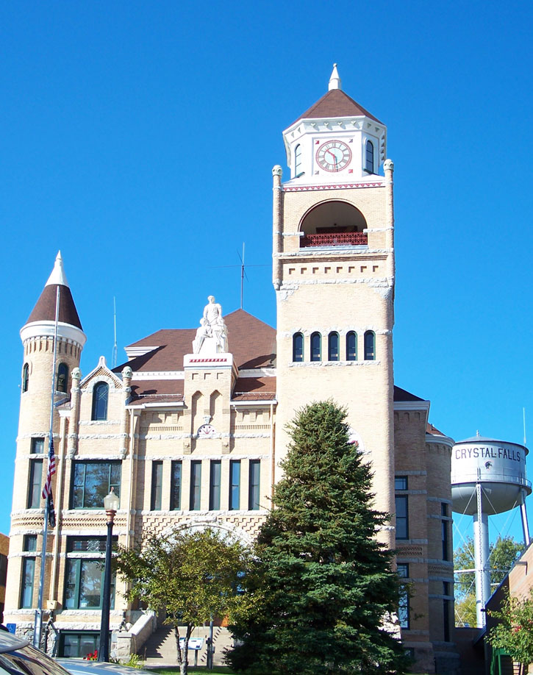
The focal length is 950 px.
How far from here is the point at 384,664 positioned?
30.4 m

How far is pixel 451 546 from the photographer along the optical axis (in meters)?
46.7

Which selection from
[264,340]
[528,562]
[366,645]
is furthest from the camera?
[264,340]

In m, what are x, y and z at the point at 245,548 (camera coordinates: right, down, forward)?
(-0.72, 7.11, 32.16)

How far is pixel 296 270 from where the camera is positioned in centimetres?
4366

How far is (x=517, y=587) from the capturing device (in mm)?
41031

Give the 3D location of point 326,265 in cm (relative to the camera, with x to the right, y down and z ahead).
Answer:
(272, -330, 4347)

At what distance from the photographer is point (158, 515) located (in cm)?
4284

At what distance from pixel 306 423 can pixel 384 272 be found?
38.7 ft

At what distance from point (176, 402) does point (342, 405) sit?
806 cm

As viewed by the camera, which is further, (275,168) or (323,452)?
(275,168)

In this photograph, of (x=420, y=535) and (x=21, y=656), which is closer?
(x=21, y=656)

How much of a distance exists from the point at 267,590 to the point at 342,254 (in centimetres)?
1790

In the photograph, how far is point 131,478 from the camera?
43094 millimetres

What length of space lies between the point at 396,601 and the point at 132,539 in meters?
14.4

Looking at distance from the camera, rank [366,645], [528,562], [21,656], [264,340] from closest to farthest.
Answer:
[21,656]
[366,645]
[528,562]
[264,340]

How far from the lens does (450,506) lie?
47344mm

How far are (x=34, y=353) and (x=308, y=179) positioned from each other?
51.0ft

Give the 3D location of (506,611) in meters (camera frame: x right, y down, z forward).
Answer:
(8.63, 9.83, 34.22)

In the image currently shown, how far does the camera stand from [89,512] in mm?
43156

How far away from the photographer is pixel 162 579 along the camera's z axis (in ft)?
101

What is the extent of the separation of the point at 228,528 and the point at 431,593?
34.4 feet

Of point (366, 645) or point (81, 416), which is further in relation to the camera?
point (81, 416)
